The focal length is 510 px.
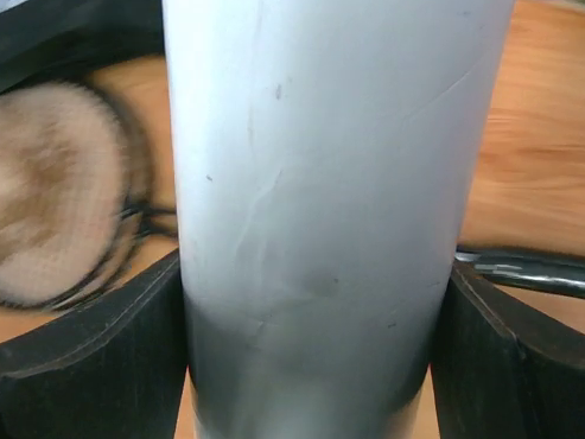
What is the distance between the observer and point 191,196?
9.8 cm

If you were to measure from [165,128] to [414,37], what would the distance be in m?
0.356

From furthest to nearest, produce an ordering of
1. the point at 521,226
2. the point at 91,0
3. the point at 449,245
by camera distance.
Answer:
1. the point at 91,0
2. the point at 521,226
3. the point at 449,245

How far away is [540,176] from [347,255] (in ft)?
0.869

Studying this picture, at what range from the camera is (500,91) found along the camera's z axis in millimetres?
323

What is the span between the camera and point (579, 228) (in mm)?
302

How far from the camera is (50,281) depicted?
42.2 cm

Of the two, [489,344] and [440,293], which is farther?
[440,293]

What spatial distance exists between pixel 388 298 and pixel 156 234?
32.5cm

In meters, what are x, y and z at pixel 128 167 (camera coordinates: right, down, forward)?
(-0.129, -0.041, 0.403)

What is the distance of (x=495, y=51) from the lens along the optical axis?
0.275 feet

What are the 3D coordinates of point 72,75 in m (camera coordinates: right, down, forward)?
(-0.185, -0.122, 0.428)

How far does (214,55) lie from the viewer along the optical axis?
81 mm

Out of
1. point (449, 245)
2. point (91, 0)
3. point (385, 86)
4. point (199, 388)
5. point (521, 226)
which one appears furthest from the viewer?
point (91, 0)

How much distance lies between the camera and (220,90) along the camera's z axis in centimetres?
8.4

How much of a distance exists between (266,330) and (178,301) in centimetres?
3.2

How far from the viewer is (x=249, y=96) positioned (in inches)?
3.22

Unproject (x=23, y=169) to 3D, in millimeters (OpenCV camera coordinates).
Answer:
(-231, -44, 440)

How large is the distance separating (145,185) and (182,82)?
32.5 cm

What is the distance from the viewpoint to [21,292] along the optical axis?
17.00 inches

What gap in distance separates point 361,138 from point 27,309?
426mm

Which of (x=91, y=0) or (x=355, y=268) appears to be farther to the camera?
(x=91, y=0)

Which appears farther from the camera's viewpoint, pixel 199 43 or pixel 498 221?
pixel 498 221
